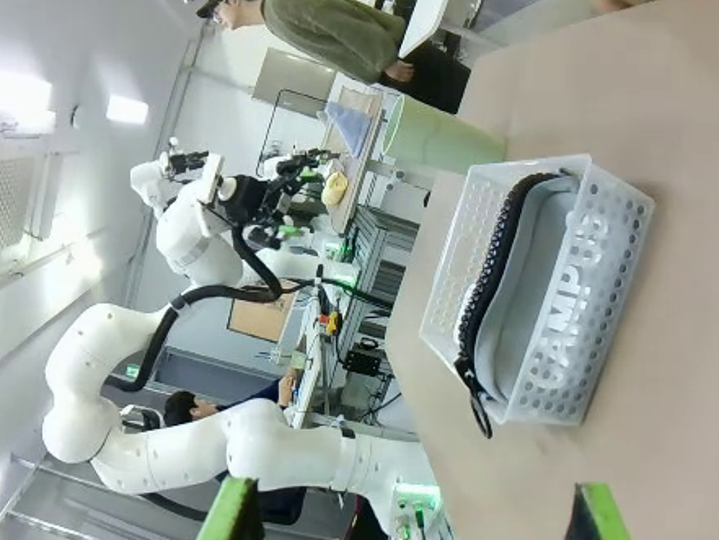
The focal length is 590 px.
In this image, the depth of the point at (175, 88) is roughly 467 centimetres.
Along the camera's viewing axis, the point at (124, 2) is 318 centimetres out.
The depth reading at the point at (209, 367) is 435 centimetres.
